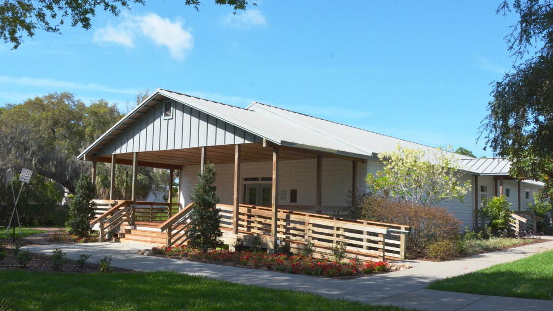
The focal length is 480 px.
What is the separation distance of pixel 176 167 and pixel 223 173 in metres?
3.04

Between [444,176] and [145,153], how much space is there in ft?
38.2

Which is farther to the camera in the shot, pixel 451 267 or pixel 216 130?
pixel 216 130

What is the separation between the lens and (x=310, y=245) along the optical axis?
1354 centimetres

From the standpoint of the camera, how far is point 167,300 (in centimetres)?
704

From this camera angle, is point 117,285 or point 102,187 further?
point 102,187

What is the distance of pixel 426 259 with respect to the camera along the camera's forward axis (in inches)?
541

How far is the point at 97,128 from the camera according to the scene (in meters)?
41.1

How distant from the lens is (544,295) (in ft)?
26.2

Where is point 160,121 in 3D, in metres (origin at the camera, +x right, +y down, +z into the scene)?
(-4.25, -1.24, 17.62)

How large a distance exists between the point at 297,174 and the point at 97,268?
1095cm

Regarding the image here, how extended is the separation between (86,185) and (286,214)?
8.76m

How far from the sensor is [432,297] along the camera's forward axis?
8023 millimetres

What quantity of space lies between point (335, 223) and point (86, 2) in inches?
341

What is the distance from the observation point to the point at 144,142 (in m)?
18.2

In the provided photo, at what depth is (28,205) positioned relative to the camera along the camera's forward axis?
24516 millimetres

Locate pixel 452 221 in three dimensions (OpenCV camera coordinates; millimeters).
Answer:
(5282, 1994, 14508)

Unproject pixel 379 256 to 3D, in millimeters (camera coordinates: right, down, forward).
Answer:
(2753, 2698, 12906)

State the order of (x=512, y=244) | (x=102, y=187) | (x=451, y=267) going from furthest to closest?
(x=102, y=187) → (x=512, y=244) → (x=451, y=267)

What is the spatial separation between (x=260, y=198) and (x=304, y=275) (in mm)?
11615

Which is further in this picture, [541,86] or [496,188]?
[496,188]

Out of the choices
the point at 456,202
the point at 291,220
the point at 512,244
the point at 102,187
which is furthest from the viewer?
the point at 102,187

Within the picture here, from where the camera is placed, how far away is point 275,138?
13.4m
